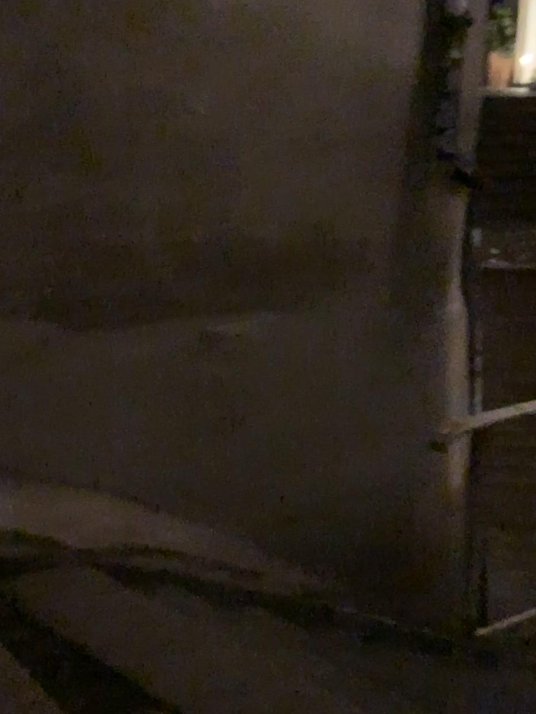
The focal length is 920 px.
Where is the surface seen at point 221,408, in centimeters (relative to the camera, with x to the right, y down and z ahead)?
(-18, 20, 357)

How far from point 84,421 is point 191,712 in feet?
4.88

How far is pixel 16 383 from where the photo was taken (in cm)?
334

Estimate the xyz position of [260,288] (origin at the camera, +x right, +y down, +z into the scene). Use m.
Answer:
(-0.03, -0.25, 3.47)

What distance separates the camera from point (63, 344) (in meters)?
3.35

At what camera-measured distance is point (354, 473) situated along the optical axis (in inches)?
149

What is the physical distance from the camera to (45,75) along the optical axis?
305 centimetres

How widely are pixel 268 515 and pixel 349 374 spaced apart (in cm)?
67

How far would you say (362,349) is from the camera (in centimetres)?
365

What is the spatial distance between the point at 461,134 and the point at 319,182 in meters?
0.57

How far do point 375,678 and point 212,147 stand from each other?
6.12ft

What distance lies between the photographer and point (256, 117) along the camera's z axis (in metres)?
3.27

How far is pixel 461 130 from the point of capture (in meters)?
3.46

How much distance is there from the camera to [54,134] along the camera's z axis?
3.12 metres

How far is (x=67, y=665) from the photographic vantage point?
2.37 metres

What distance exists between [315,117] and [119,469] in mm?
1499

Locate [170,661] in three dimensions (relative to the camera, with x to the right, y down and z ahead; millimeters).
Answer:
(-259, 805, 2397)
